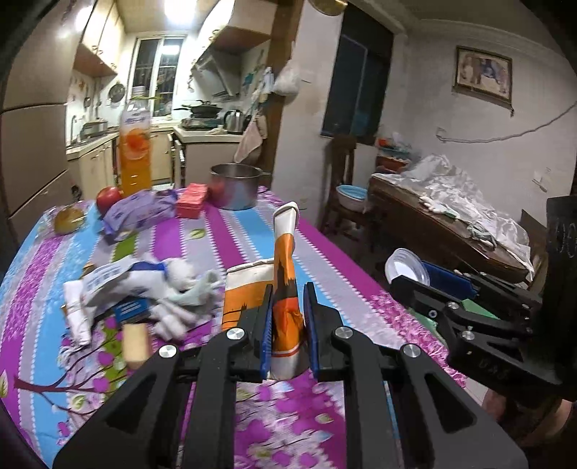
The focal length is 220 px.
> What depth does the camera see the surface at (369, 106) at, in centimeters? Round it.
roughly 178 centimeters
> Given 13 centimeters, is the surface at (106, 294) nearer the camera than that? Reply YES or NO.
NO
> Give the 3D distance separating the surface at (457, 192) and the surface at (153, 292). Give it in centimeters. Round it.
roughly 147 centimeters
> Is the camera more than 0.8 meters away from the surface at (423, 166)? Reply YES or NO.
YES
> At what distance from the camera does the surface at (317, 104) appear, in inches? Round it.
roughly 54 inches
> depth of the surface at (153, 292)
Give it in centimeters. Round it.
roughly 23 centimeters
